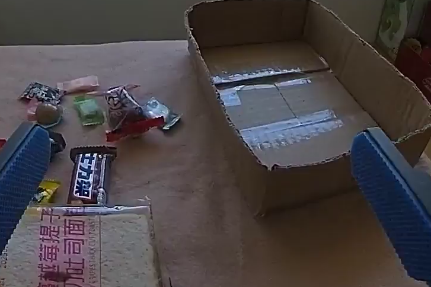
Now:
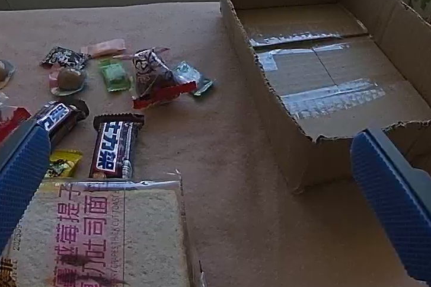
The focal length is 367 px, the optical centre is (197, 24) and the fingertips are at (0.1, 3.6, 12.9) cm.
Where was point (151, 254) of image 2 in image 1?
[125, 270]
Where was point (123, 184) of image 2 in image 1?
[98, 209]
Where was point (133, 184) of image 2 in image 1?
[108, 209]
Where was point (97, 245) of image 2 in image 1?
[76, 263]
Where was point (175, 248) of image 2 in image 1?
[147, 265]
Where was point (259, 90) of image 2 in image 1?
[222, 124]
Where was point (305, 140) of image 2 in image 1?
[262, 169]
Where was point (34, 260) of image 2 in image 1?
[19, 277]
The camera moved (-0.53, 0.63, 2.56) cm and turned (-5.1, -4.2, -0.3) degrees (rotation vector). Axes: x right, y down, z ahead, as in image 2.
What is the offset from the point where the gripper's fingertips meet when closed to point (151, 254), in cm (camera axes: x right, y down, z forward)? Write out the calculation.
Match in image 1: (125, 270)
Lens distortion: too large to triangulate
Depth ≈ 16.5 cm
Right of the camera ≈ -2.4 cm
Down from the camera ≈ 12.2 cm
Offset = (right, down, depth) - fingertips = (-2.4, 12.2, 16.5) - (0.1, 3.6, 12.9) = (-2.5, 8.6, 3.6) cm
Would the fingertips close on that exact spot? no
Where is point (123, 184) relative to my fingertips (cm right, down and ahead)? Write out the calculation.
Match in image 1: (98, 209)
Lens distortion: too large to triangulate
Depth ≈ 19.4 cm
Right of the camera ≈ -4.3 cm
Down from the camera ≈ 9.2 cm
Offset = (right, down, depth) - fingertips = (-4.3, 9.2, 19.4) - (0.1, 3.6, 12.9) = (-4.4, 5.6, 6.5) cm
Would the fingertips close on that exact spot? no
